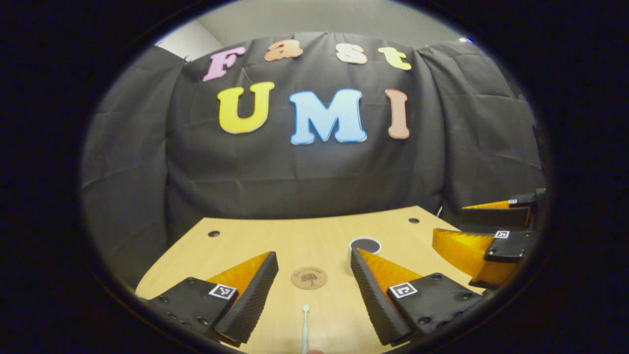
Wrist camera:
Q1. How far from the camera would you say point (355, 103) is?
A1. 53.7 centimetres

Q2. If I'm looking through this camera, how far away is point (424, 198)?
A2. 68.8 centimetres

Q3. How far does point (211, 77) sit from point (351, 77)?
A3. 64.5 centimetres

